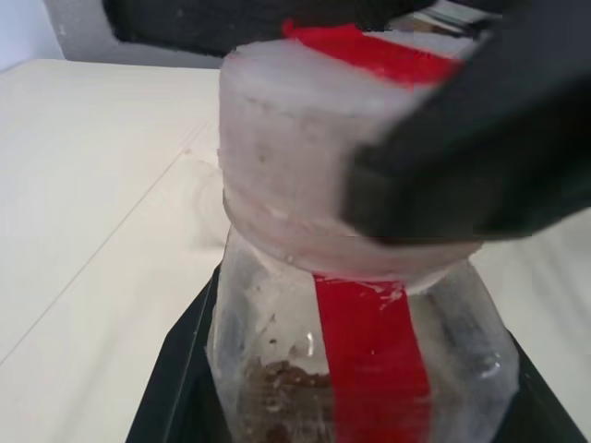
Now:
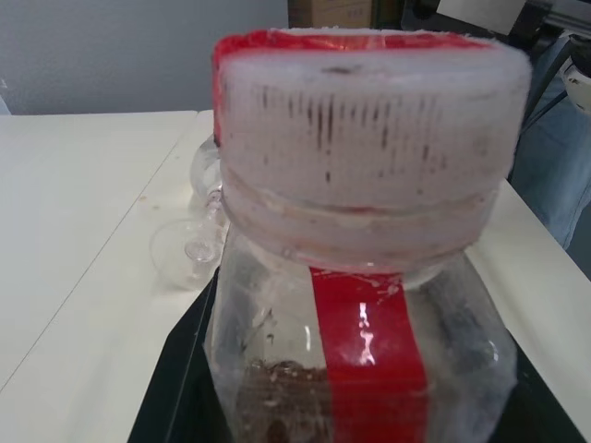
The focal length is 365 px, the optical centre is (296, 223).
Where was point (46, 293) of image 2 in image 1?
[91, 231]
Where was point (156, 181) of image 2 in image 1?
[203, 137]
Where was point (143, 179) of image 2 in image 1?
[190, 134]
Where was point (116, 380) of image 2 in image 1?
[155, 321]
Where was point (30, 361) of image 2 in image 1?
[73, 291]
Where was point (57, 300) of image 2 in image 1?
[101, 238]
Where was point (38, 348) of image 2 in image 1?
[81, 281]
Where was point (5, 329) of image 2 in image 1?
[52, 258]
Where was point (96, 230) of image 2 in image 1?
[142, 177]
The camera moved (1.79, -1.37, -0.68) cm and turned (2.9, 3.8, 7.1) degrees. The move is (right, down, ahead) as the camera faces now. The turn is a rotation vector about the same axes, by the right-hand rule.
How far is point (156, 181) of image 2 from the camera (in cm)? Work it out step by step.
Match in image 1: (203, 137)
Lens distortion: small
Without the rotation = (203, 137) rotated by (-2.9, -3.8, -7.1) degrees = (169, 168)
Disparity in x = 169 - 156 = 13 px
Pixels from centre = 169 - 296 = -127 px
Depth = (focal length × move right - pixels from centre × move ahead) / disparity = (365 × 1.79 - (-127) × (-0.68)) / 13 = (653.35 - 86.36) / 13 = 566.99 / 13 = 43.6 cm
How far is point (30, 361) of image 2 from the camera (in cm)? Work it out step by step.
Match in image 1: (73, 291)
Lens distortion: too large to triangulate
Estimated depth ≈ 24.2 cm
